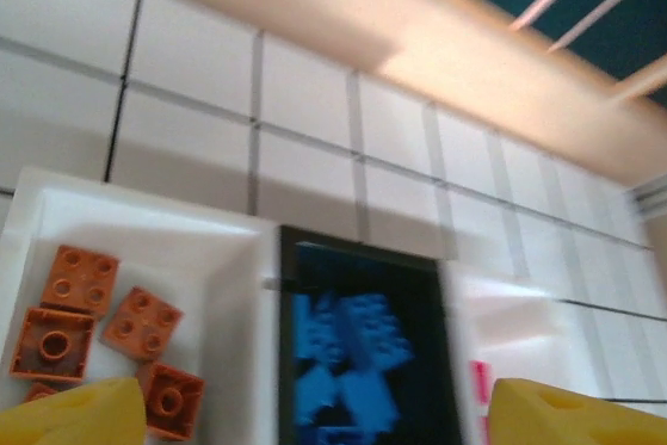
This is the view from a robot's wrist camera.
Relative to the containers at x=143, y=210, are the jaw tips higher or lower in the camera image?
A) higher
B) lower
B)
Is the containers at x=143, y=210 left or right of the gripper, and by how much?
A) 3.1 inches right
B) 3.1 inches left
B)
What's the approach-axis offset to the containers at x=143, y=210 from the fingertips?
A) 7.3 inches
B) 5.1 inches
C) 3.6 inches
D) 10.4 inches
B)
